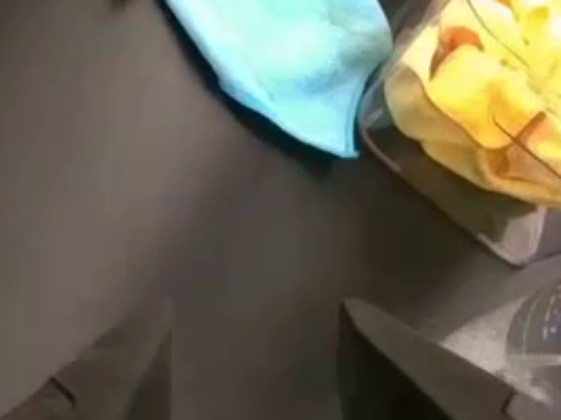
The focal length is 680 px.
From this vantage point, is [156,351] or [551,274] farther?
[551,274]

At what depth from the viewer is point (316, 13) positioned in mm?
436

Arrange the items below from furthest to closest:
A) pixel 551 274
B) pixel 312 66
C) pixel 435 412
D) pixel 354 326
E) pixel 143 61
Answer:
pixel 551 274
pixel 312 66
pixel 143 61
pixel 354 326
pixel 435 412

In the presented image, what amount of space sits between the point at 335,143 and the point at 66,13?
162 millimetres

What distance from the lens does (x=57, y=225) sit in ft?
0.93

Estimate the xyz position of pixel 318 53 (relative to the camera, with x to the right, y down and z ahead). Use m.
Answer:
(0.021, -0.094, 0.417)

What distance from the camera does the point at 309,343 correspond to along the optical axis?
1.076ft

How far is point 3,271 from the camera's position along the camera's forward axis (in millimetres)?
262

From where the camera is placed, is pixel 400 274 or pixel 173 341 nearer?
pixel 173 341

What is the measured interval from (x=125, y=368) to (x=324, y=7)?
15.59 inches

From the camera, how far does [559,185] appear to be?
0.38m

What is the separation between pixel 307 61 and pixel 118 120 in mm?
132

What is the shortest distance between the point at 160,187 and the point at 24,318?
9.5cm

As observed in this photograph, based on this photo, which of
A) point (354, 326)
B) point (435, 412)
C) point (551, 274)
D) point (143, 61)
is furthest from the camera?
point (551, 274)

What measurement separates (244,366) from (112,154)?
116mm

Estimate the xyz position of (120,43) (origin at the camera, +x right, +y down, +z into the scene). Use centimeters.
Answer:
(-8.5, -8.8, 35.4)

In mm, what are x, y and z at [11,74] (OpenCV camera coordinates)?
(-126, -64, 308)

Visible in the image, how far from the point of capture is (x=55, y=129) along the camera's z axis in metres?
0.31

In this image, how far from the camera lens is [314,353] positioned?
0.33 m

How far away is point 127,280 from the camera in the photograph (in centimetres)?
29.1

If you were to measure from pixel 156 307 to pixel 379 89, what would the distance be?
0.20 metres

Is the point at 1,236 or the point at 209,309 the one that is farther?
the point at 209,309

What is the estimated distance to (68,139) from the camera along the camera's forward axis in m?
0.31
